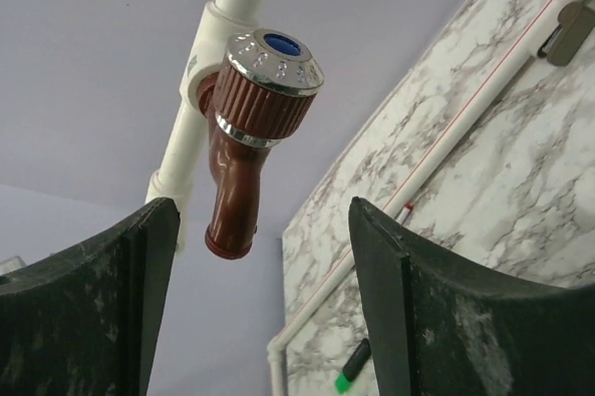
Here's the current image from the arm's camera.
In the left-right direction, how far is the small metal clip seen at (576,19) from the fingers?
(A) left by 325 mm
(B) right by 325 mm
(B) right by 325 mm
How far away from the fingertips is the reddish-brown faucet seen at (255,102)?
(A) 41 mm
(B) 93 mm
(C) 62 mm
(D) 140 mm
(A) 41 mm
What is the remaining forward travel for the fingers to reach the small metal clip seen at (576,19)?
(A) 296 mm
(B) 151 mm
(A) 296 mm
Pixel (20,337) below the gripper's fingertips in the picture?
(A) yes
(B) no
(A) yes
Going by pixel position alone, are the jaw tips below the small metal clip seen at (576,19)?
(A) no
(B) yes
(B) yes
